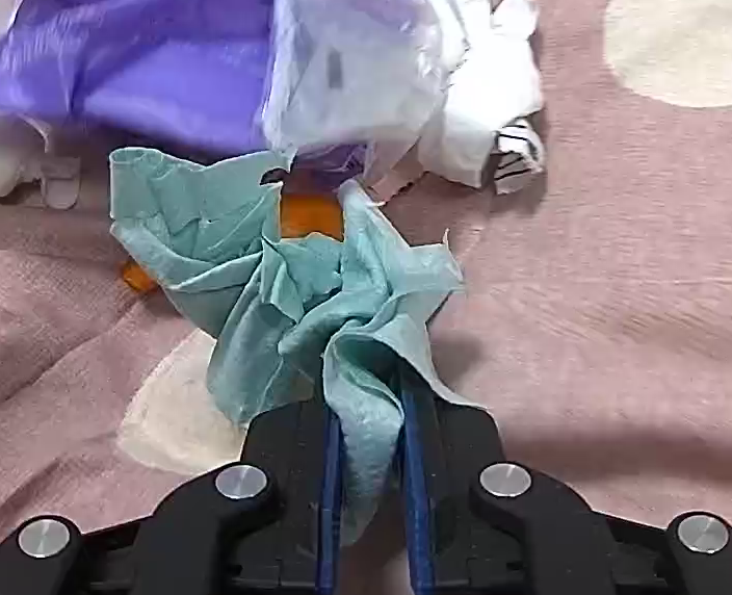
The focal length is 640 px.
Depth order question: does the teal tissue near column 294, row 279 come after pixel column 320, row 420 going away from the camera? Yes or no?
yes
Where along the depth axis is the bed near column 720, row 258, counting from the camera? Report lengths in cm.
It's about 13 cm away.
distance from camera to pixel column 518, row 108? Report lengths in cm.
Somewhere near 17 cm.
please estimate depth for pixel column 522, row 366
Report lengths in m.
Pixel column 522, row 366 sits about 0.12 m away.
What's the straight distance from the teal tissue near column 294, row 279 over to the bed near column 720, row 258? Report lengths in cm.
Approximately 10 cm.
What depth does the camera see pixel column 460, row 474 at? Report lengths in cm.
Roughly 9 cm from the viewpoint.
